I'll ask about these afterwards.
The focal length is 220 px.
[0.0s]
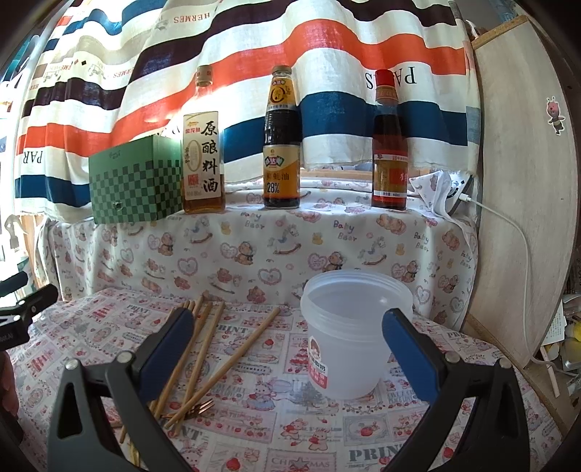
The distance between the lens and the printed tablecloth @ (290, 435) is 132 mm.
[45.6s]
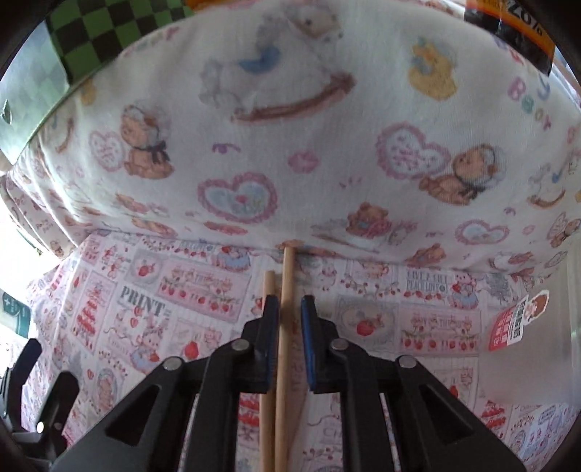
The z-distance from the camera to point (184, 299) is 142 mm.
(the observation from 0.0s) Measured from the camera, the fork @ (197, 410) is 148 mm away.
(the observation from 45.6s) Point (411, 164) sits 68 mm from the camera.
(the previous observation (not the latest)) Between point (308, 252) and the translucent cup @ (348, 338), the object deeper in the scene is point (308, 252).
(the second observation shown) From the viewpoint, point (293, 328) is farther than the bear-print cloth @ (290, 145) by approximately 52 mm.
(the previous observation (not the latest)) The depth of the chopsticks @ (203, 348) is 231 mm.
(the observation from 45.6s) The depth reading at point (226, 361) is 65 mm.
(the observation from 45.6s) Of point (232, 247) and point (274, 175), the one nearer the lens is point (274, 175).
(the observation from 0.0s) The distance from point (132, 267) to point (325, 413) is 381 mm.
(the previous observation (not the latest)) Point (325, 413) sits 155 mm from the camera.
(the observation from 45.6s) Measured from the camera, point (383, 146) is 65 mm away.
